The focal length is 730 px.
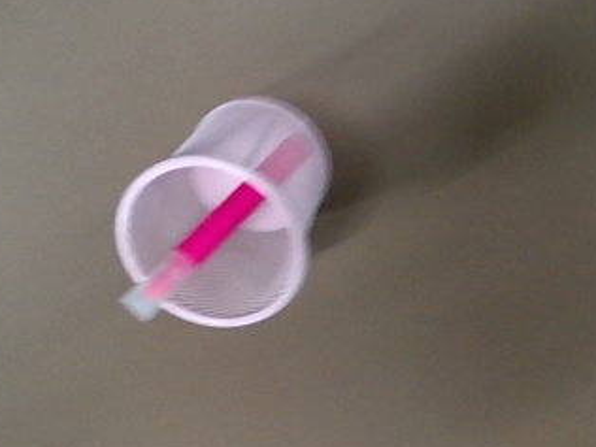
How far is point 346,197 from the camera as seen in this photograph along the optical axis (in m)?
0.421

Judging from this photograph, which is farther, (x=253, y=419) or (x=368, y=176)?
(x=253, y=419)

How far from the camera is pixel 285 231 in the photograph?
1.407ft

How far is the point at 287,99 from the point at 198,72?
0.163 feet

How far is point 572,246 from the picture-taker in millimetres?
408

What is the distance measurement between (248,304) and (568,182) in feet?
0.607

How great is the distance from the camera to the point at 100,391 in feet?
1.750

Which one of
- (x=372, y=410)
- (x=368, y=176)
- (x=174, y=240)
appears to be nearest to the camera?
(x=174, y=240)

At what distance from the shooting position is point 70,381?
53.3cm

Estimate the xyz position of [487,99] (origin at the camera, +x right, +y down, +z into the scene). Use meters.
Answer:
(0.098, -0.064, 0.378)

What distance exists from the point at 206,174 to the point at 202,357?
0.149 m

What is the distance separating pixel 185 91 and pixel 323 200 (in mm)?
97

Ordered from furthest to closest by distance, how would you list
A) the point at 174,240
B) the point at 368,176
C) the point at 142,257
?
the point at 368,176 → the point at 174,240 → the point at 142,257

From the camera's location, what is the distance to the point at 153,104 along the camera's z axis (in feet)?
1.364

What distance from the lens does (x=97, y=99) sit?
1.379 ft

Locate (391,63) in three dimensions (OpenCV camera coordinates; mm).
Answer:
(48, -82, 379)

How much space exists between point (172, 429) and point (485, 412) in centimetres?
22.8

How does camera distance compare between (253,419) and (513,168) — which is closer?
(513,168)

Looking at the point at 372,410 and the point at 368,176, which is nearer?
the point at 368,176

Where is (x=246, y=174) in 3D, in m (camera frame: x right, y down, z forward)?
(-0.023, -0.021, 0.328)

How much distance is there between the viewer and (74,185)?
451 millimetres

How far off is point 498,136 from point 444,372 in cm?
16.6

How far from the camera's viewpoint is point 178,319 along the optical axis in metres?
0.488
